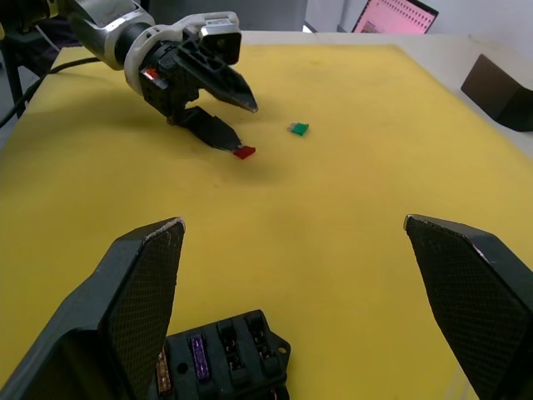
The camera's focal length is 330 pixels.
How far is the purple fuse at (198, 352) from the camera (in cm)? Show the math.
True size ~ 2.3 cm
Endpoints: (195, 335), (204, 381)
Apparent size = sqrt((204 - 195)**2 + (381 - 335)**2) = 47 px
Depth = focal length * true size / apparent size = 330 * 2.3 / 47 = 16.1 cm
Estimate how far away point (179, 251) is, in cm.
10.3
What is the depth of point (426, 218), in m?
0.098
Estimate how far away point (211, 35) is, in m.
0.309
